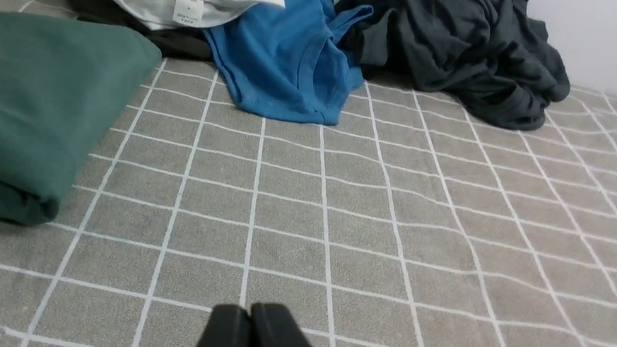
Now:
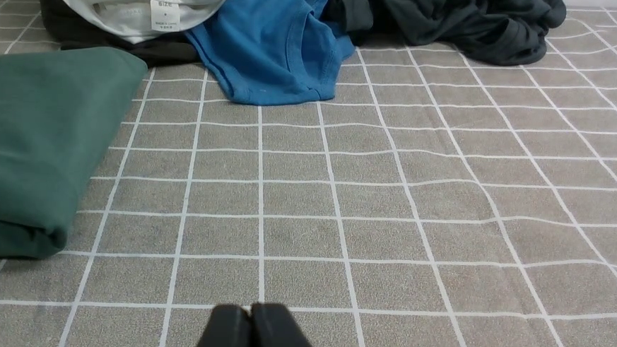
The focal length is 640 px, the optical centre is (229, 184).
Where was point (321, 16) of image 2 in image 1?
[339, 43]
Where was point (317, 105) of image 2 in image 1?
[320, 128]
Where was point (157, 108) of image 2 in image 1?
[164, 98]
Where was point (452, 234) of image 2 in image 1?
[433, 279]
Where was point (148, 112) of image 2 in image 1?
[154, 100]
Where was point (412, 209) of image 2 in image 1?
[398, 247]
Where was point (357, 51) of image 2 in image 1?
[365, 85]
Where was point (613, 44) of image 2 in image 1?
[607, 128]
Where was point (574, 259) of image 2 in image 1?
[546, 324]
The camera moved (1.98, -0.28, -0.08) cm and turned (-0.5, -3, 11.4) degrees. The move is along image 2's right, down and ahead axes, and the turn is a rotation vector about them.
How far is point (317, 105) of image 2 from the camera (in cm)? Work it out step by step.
Same point in image 1: (320, 128)
Lens distortion: small
With the camera's turn undone = (320, 128) rotated by (0.5, 3, -11.4) degrees = (341, 102)
Shift in x = 341 - 317 = 24 px
Pixels from centre = 341 - 229 = 112 px
Depth = (focal length * move right - pixels from centre * move ahead) / shift = (640 * 1.98 - 112 * (-0.08)) / 24 = (1267.2 - (-8.96)) / 24 = 1276.16 / 24 = 53.2 cm
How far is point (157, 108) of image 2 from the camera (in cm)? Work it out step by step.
Same point in image 1: (164, 98)
Lens distortion: small
With the camera's turn undone = (164, 98) rotated by (0.5, 3, -11.4) degrees = (181, 104)
Shift in x = 181 - 157 = 24 px
Pixels from centre = 181 - 229 = -48 px
Depth = (focal length * move right - pixels from centre * move ahead) / shift = (640 * 1.98 - (-48) * (-0.08)) / 24 = (1267.2 - 3.84) / 24 = 1263.36 / 24 = 52.6 cm
